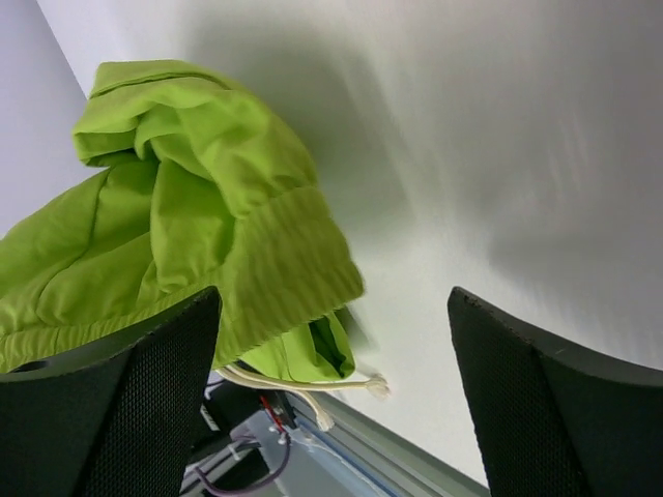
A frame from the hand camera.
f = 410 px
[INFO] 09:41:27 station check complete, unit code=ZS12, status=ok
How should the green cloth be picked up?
Pinch a fold of the fabric gently between the fingers and lift slowly so it doesn't snag or slip.
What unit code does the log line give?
ZS12
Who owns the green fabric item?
I can't tell who owns it from the photo.
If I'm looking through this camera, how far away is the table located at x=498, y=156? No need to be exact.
15 cm
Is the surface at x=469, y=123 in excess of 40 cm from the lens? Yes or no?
no
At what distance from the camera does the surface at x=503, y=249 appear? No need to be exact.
17 cm
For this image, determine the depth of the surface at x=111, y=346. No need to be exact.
8 cm
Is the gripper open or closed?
It is open.
